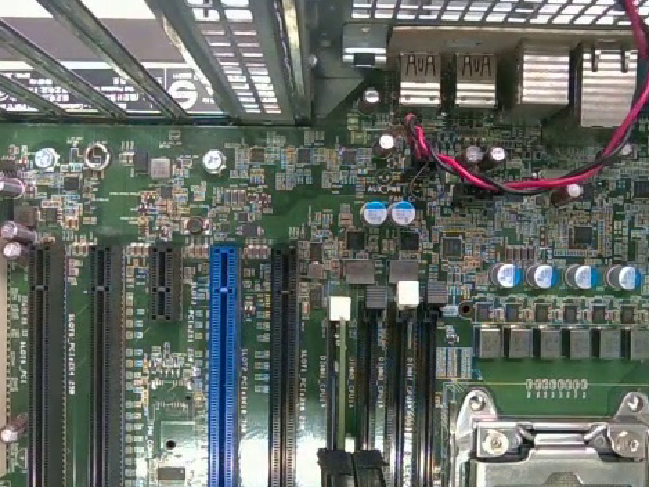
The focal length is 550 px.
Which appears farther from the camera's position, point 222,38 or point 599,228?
point 599,228

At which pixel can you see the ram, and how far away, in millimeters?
(343, 383), 187 millimeters

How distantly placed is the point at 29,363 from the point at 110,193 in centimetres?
6.5

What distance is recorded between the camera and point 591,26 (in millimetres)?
156

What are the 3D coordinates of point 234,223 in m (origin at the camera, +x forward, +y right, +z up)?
(0.191, -0.031, 0.007)

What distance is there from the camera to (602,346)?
18.5 centimetres

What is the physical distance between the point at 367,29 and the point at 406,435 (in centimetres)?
13.3

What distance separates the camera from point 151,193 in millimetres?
191

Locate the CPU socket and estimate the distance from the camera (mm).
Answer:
(562, 480), 186 mm

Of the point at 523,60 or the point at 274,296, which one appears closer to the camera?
the point at 523,60

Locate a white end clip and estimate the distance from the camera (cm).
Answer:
(341,310), 16.9 cm

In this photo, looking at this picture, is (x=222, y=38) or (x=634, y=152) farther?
(x=634, y=152)

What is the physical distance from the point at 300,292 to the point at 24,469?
0.117 meters

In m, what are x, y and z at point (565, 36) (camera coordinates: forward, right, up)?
(0.160, 0.070, 0.060)

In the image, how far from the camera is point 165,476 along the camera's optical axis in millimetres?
188

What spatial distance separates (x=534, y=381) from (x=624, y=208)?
0.069 m

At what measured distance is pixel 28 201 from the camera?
19.1 cm

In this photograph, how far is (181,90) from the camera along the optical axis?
159 millimetres

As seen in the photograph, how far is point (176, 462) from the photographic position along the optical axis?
7.41 inches

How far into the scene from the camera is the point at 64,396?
0.614 ft
